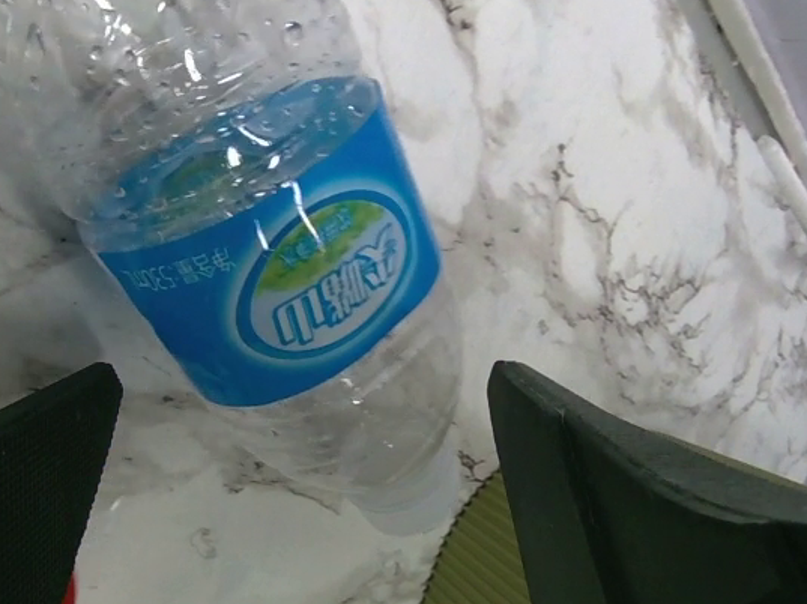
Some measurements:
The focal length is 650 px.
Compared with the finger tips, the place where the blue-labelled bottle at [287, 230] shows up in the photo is higher.
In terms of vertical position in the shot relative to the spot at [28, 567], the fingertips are further up.
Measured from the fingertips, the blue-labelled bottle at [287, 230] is 0.051 m away.
